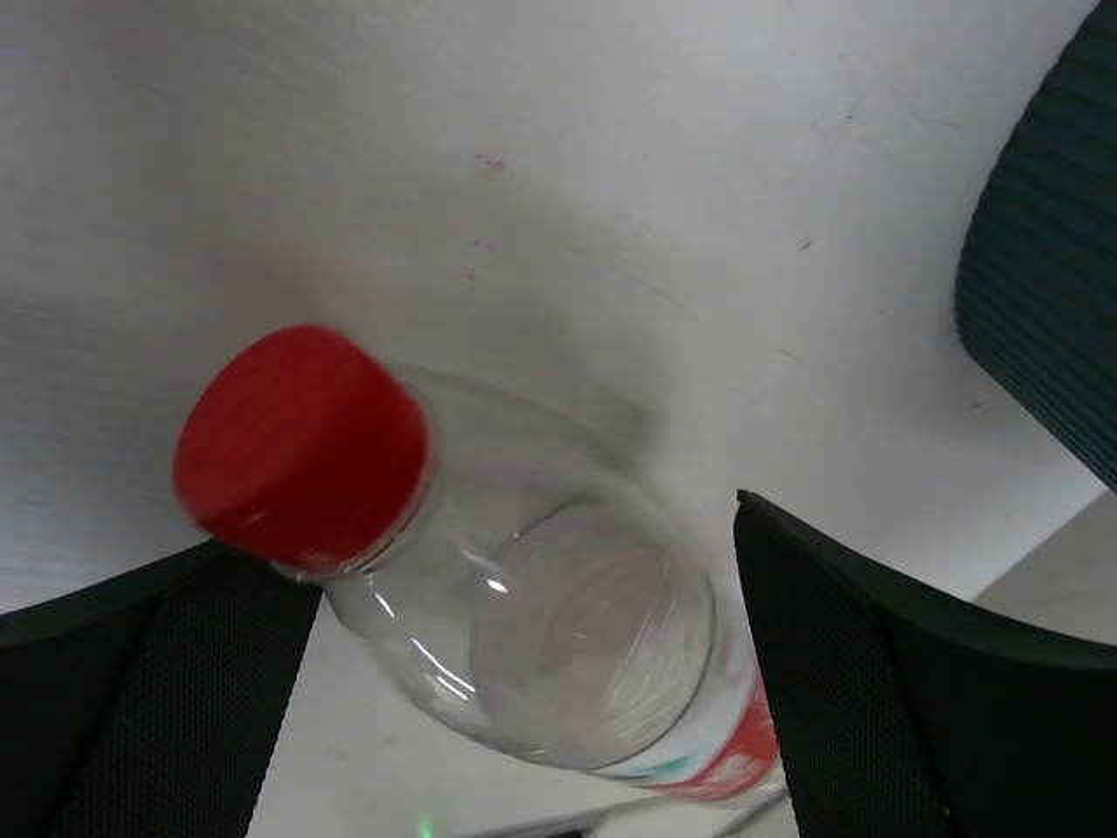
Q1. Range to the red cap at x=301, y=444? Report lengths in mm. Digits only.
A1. 90

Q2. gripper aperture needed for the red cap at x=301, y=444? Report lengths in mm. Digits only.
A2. 33

